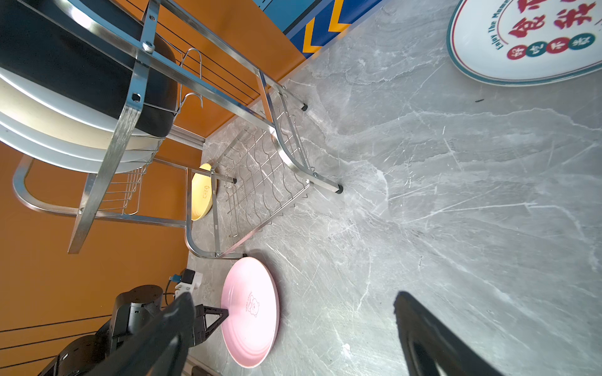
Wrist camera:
1. Is the lettered white plate @ 515,42 rightward of where the gripper currently is? Answer yes or no.
yes
2. Would a 60 cm advance of the TCP along its approach vector fall short of the lettered white plate @ 515,42? Answer yes or no.
no
3. Is it an upward or downward move in the gripper's image to point at the lettered white plate @ 515,42? Answer in a sentence.
Move the hand up.
